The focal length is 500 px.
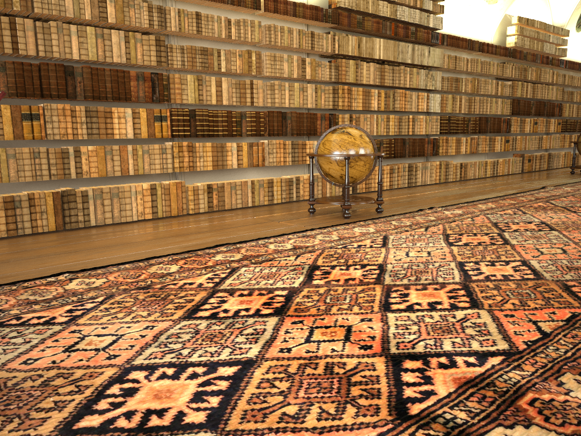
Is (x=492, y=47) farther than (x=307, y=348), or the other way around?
(x=492, y=47)

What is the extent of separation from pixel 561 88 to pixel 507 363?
60.4 feet

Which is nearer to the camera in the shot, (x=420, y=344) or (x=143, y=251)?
(x=420, y=344)

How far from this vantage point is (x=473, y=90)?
14.2 meters

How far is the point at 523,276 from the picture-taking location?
14.4 ft

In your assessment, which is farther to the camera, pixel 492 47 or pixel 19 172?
pixel 492 47

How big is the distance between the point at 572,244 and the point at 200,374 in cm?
473

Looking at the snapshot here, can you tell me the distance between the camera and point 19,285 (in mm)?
4356

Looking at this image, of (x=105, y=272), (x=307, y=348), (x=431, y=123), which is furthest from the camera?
(x=431, y=123)

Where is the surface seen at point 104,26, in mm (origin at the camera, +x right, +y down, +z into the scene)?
(-2854, -2945, 7809)

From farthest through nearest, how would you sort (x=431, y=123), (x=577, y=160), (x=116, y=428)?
1. (x=577, y=160)
2. (x=431, y=123)
3. (x=116, y=428)

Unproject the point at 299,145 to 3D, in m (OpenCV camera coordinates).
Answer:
(0.19, -1.47, 10.21)

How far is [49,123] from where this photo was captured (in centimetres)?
711

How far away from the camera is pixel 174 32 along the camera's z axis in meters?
8.35

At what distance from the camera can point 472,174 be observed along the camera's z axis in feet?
45.8

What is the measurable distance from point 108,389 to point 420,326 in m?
1.92

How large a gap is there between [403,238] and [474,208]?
295cm

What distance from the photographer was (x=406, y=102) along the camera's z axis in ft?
40.6

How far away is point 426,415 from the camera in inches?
88.0

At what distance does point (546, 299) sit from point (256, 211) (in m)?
5.58

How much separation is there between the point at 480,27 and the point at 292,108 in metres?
7.82

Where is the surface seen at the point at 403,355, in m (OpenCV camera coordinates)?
(0.64, 0.78, 2.85)

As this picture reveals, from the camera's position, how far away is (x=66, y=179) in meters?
7.96
